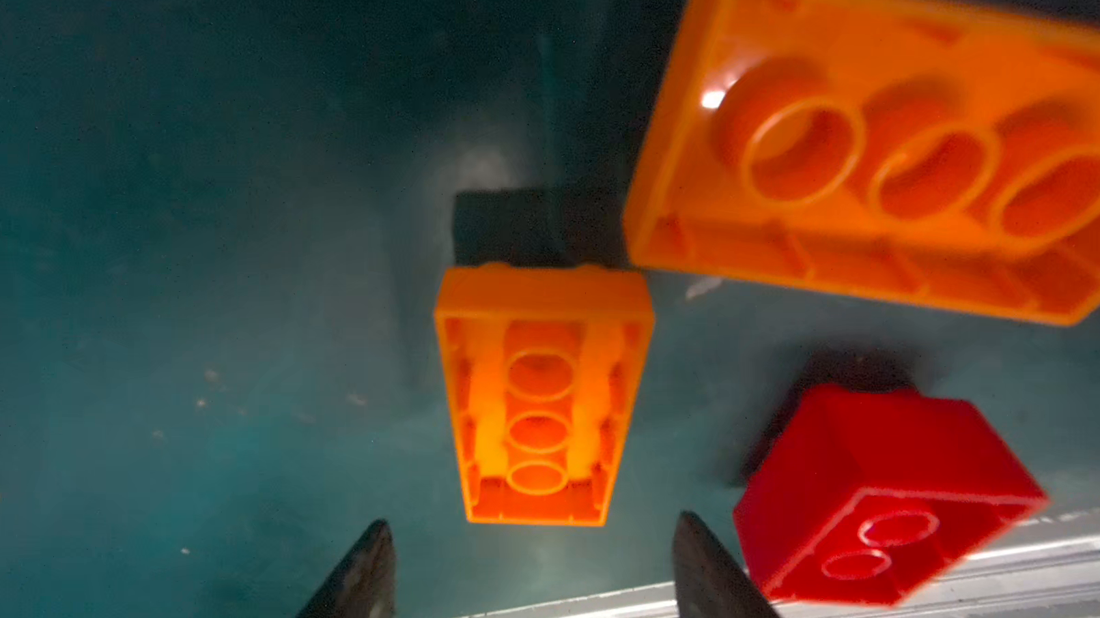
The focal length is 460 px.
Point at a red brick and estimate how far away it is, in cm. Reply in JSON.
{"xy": [881, 498], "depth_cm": 8.5}
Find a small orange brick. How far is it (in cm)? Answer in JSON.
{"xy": [539, 399], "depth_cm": 7.8}
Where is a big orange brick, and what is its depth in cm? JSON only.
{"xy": [894, 143], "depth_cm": 5.5}
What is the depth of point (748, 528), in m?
0.108
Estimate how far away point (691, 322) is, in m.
0.089
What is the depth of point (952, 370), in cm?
9.5
